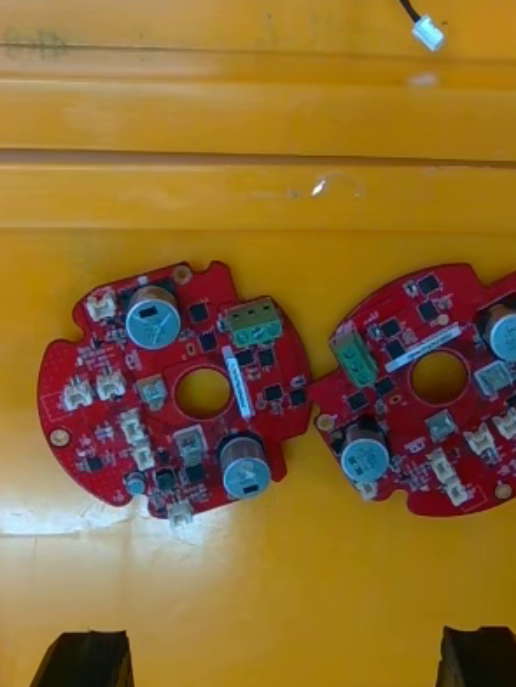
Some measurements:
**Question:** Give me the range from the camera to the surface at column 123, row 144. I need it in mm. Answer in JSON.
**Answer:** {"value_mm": 148}

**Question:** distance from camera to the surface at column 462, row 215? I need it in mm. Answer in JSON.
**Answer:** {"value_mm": 154}

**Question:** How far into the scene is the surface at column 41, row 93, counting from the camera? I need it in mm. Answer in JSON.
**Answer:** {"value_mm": 144}

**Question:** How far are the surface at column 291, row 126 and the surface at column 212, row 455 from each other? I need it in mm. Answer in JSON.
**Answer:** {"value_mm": 133}

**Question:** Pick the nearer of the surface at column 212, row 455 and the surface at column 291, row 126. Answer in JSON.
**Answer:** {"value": "surface at column 291, row 126"}

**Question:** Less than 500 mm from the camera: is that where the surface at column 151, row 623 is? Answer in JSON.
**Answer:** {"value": true}

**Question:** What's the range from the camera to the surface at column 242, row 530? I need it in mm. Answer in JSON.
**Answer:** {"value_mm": 270}

